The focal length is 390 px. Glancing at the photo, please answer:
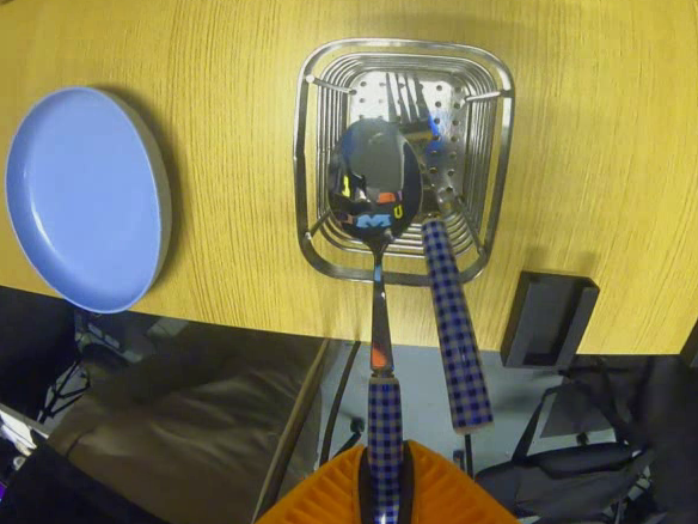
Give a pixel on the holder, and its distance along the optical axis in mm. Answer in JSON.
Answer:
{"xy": [455, 134], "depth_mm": 219}

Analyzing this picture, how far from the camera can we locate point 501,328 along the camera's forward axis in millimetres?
280

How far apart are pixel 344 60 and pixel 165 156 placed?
0.149 meters

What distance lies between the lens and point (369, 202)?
0.536 ft

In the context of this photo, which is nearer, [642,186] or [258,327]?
[642,186]

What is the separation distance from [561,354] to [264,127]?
282 millimetres

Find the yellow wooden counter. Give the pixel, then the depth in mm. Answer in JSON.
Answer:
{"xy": [631, 87], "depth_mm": 182}

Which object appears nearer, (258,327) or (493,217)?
(493,217)

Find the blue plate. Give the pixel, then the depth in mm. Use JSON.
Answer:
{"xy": [90, 195], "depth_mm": 279}

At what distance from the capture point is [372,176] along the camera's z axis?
0.527 ft

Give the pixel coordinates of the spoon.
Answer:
(378, 327)

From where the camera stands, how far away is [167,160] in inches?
10.31

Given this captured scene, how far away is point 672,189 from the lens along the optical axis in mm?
202

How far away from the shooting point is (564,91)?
19.7cm

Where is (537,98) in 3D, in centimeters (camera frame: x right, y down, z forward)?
(11.3, -12.0, 20.4)

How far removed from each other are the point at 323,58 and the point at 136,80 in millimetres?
148

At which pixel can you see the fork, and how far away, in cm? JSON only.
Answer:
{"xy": [452, 315], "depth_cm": 13.7}

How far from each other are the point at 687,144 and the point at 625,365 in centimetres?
96.1

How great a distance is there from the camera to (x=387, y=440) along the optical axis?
12.0 cm

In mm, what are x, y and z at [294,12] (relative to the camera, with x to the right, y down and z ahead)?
(-40, -188, 204)

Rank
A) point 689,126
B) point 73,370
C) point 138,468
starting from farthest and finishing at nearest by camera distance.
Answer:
point 73,370, point 138,468, point 689,126

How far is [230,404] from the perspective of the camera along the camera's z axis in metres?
0.410
